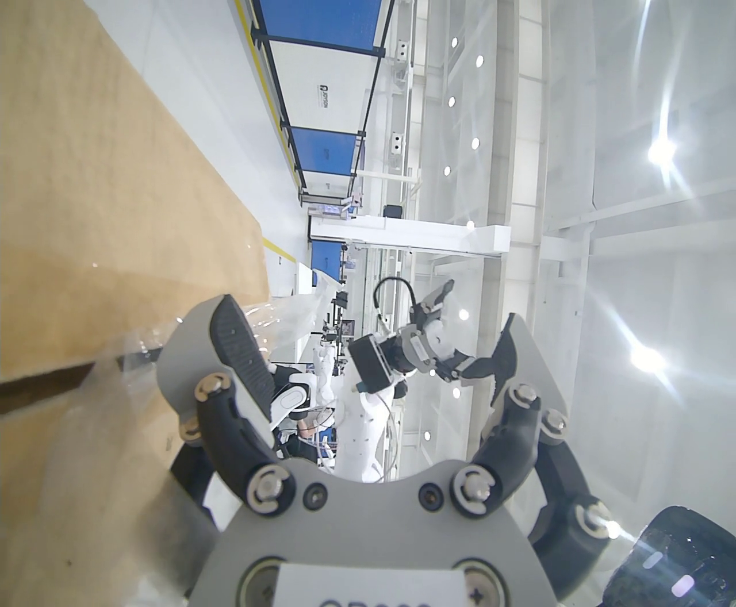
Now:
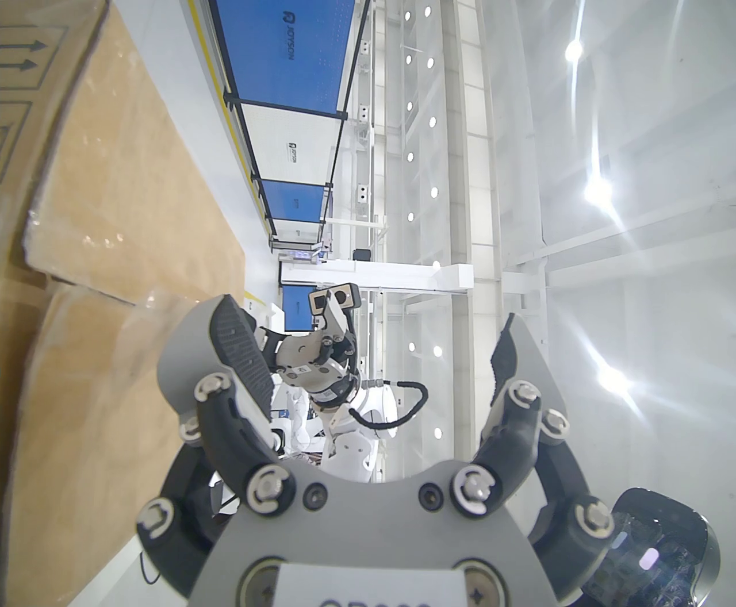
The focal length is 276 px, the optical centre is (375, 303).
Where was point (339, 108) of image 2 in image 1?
[376, 43]
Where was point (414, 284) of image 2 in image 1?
[445, 244]
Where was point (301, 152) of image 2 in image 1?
[332, 96]
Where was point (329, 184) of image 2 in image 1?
[361, 132]
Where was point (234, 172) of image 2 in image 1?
[262, 118]
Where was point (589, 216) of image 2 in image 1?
[648, 180]
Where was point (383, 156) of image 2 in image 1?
[421, 101]
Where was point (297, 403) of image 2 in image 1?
[323, 361]
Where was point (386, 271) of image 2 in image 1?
[417, 229]
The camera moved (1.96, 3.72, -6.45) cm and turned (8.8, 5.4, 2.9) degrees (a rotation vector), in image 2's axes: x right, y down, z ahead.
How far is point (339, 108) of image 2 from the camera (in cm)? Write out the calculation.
Match in image 1: (376, 43)
Lens distortion: too large to triangulate
Estimated depth ≈ 263.7 cm
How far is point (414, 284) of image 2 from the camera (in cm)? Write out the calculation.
Match in image 1: (445, 244)
Lens distortion: small
Without the rotation = (445, 244) rotated by (-8.8, -5.4, -2.9) degrees = (415, 285)
Shift in x = 415 − 414 = 1 px, too small to triangulate
Estimated depth ≈ 622.2 cm
